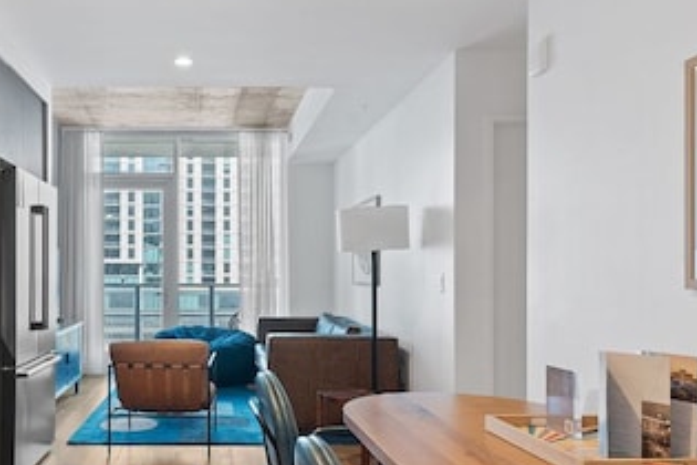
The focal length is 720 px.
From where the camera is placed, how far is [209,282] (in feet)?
27.8

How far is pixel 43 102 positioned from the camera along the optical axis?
487cm

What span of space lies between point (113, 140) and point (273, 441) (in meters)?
6.87

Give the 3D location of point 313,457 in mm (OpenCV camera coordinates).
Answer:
(-69, 412, 1311)

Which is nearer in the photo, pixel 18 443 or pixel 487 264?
pixel 18 443

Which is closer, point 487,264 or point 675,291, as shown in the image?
point 675,291

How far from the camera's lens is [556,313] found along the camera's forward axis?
335cm

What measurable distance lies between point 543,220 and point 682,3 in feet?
3.84

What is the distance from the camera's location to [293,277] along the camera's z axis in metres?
8.76

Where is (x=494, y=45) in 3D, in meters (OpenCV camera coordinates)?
(0.83, -1.11, 4.60)

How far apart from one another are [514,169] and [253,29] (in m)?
1.86

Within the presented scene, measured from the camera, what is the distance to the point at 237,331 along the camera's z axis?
24.9ft

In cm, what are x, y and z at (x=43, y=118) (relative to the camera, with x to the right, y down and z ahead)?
(-218, -82, 486)

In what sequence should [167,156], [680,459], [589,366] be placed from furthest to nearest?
[167,156], [589,366], [680,459]

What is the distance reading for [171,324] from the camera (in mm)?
8344

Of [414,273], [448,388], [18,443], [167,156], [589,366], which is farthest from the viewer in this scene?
[167,156]

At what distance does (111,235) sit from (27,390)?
459 centimetres

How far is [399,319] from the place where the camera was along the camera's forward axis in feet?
19.8

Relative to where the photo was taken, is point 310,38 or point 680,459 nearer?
point 680,459

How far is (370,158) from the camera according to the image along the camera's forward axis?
7216 millimetres

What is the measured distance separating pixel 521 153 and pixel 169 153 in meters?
4.92

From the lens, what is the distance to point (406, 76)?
5316 mm

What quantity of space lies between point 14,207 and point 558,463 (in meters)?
3.10
